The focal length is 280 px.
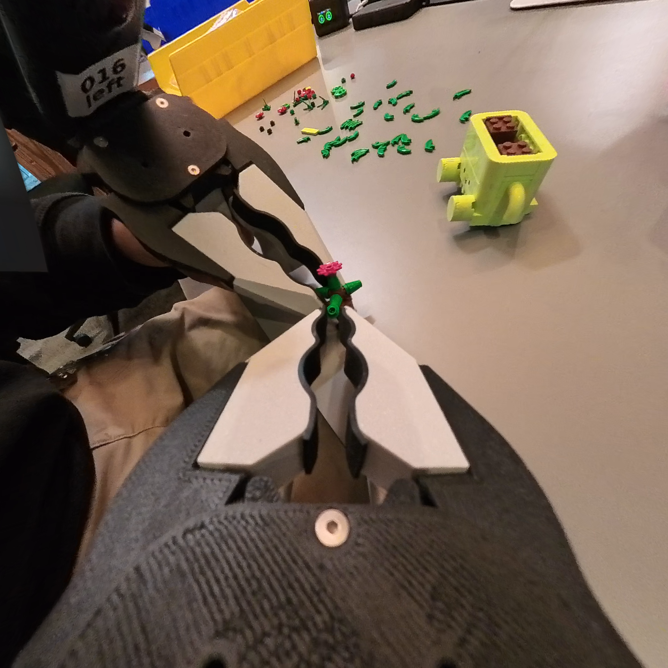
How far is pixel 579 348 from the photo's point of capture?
134 mm

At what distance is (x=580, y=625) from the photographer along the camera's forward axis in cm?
4.3

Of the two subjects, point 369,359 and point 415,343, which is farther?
point 415,343

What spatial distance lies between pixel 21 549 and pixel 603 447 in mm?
294

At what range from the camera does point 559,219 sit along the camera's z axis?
17.7cm

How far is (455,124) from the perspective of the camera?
0.897ft

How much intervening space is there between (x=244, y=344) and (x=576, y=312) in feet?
0.973

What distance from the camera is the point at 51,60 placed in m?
0.101

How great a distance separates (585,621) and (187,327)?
1.163 ft

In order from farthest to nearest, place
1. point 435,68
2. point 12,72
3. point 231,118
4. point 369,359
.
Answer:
point 231,118
point 435,68
point 12,72
point 369,359

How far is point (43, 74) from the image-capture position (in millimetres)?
107

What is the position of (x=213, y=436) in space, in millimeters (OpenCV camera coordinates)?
(-30, 26, 70)

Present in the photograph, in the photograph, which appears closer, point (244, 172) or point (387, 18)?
point (244, 172)

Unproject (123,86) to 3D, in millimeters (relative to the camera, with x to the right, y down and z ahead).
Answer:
(-105, -124, 140)

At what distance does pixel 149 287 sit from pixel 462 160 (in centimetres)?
28.2

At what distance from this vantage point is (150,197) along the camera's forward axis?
14.2cm

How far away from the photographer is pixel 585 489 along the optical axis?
10.6 centimetres
